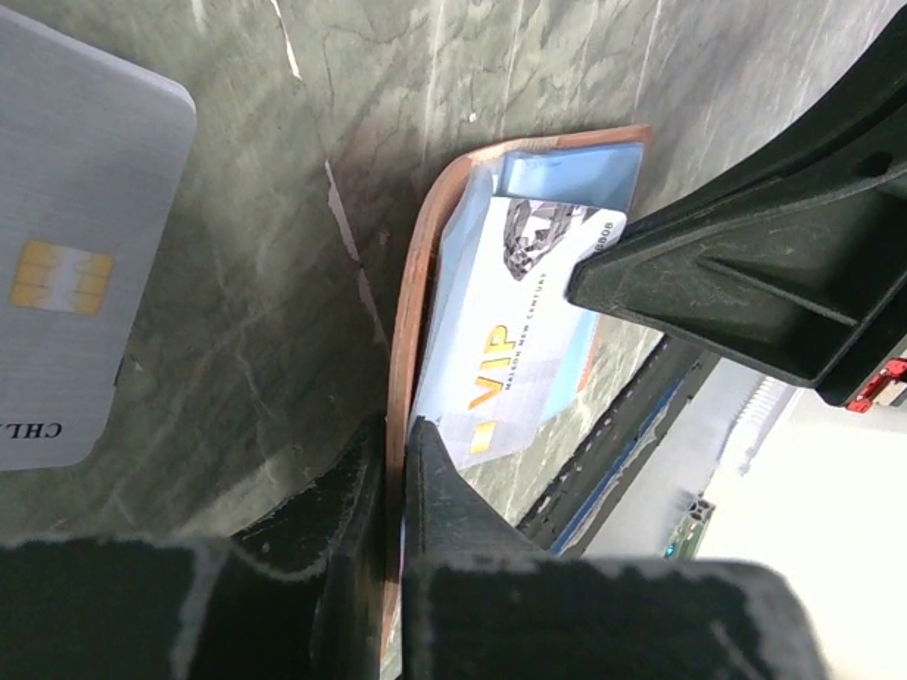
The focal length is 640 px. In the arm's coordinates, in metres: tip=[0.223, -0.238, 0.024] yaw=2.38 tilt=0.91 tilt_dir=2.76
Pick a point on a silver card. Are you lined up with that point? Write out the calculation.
Silver card: at (0, 140)
Going straight down, the gripper lands at: (353, 402)
Error right in the picture ≈ -0.061 m
Error up in the picture ≈ 0.079 m
Picture right, in the arm's axes = (cos(yaw), sin(yaw)) = (cos(2.38), sin(2.38)) = (-0.724, 0.690)
Picture up, in the arm's axes = (-sin(yaw), cos(yaw)) = (-0.690, -0.724)
Move = error right × picture right + error up × picture up = -0.061 × (-0.724, 0.690) + 0.079 × (-0.690, -0.724) = (-0.010, -0.099) m
Goal = tip + move = (0.223, -0.238) + (-0.010, -0.099) = (0.213, -0.337) m
Length of the move = √((-0.010)² + (-0.099)²) = 0.100 m
Lined up (within 0.02 m)? 0.100 ≥ 0.02, so no
